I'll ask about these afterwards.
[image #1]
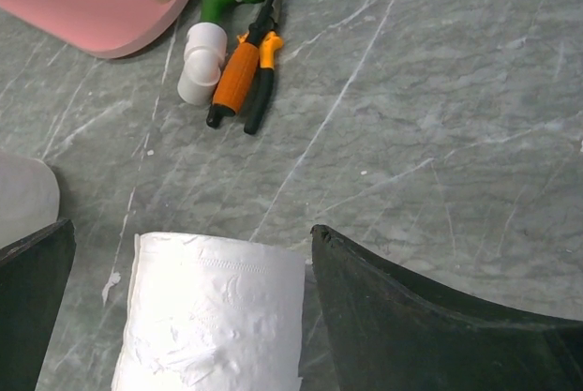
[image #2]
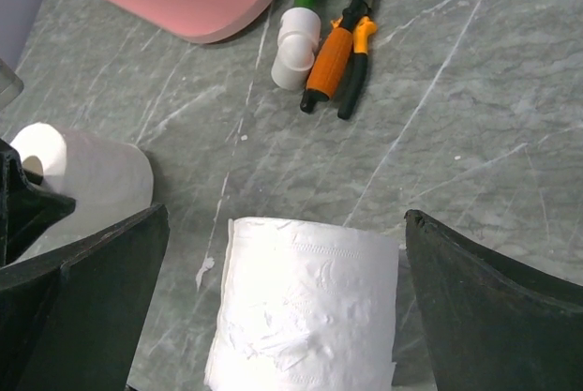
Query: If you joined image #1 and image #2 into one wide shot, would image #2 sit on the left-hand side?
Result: Yes.
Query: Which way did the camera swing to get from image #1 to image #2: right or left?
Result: Left.
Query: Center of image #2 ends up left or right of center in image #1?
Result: Left.
